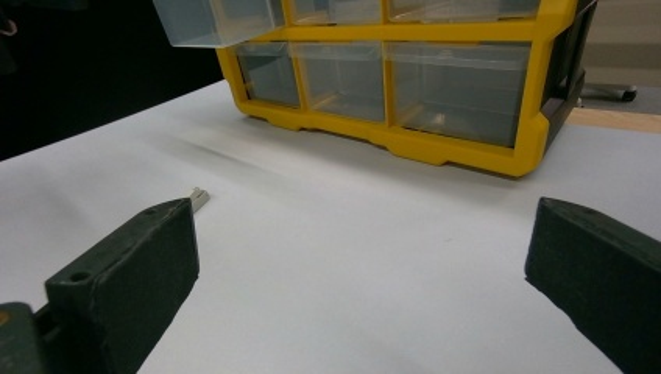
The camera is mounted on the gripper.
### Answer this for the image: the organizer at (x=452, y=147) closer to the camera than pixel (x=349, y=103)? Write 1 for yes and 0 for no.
1

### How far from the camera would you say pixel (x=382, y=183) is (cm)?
30.0 cm

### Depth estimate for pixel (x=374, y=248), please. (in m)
0.235 m

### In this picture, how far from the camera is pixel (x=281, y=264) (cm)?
23.6 cm

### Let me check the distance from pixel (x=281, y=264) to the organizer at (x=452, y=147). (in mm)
173 mm

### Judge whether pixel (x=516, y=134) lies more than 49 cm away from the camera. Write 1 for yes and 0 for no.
0

